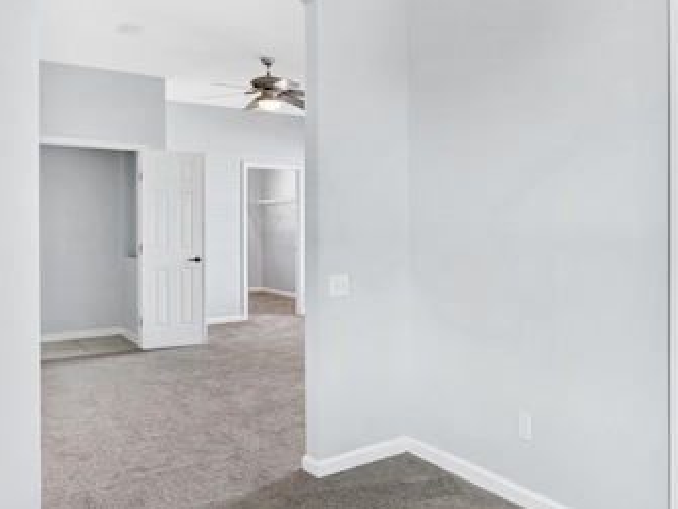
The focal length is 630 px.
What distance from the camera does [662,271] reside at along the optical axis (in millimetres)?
2236

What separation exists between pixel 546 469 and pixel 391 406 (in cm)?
103

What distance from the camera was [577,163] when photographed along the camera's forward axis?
2568mm

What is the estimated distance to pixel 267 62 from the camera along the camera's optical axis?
6.09 m

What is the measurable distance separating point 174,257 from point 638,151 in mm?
5585

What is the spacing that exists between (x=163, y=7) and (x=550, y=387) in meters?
3.78

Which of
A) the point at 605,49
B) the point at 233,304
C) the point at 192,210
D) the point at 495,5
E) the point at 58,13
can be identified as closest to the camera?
the point at 605,49

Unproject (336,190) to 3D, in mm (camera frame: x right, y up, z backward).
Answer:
(5, 340, -3326)

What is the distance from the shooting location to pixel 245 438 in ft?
13.1

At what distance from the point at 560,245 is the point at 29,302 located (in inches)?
85.3

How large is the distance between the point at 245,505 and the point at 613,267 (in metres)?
1.99

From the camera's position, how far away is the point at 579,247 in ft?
8.45

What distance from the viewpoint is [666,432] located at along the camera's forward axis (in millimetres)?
2256

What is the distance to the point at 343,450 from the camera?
3411 mm

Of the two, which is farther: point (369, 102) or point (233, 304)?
point (233, 304)

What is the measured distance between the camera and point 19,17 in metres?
2.55

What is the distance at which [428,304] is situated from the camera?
3459mm

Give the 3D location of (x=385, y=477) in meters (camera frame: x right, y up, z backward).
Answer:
(0.26, -1.15, -3.28)

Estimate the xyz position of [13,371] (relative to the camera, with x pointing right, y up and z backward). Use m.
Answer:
(-1.21, -0.44, -2.60)

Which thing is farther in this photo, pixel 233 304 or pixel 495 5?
pixel 233 304

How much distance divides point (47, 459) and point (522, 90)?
327 cm

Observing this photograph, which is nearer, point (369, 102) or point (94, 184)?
point (369, 102)

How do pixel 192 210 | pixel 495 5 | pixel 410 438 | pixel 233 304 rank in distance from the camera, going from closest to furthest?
1. pixel 495 5
2. pixel 410 438
3. pixel 192 210
4. pixel 233 304
